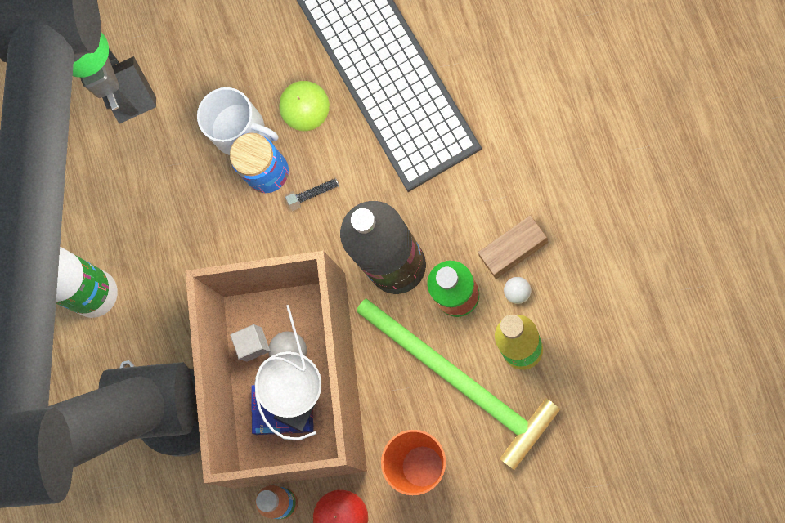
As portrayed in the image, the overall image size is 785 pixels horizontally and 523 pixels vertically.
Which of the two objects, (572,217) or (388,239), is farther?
(572,217)

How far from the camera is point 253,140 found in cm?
216.6

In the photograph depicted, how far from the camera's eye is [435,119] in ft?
7.321

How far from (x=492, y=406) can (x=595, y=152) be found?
0.413m

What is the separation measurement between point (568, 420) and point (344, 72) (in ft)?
2.076

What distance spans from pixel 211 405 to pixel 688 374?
683 millimetres

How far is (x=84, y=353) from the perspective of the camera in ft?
7.414

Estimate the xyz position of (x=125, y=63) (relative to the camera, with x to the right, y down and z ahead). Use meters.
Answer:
(-0.380, -0.282, 2.095)

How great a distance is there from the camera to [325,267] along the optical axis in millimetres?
2059

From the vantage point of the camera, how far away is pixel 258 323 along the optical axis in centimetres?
222.5

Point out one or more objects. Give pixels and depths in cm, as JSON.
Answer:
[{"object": "bottle", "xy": [453, 288], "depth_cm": 206.5}, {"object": "cup", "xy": [413, 462], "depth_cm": 214.8}]

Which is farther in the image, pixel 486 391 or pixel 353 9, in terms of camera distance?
pixel 353 9

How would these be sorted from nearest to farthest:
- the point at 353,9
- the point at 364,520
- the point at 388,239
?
the point at 388,239 < the point at 364,520 < the point at 353,9

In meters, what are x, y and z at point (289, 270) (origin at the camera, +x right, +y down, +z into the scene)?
(-0.148, 0.012, 2.108)

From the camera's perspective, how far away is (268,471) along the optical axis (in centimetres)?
200.9

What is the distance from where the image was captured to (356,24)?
2281 mm

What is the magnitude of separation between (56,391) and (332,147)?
1.852ft

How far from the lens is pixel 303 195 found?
2.239m
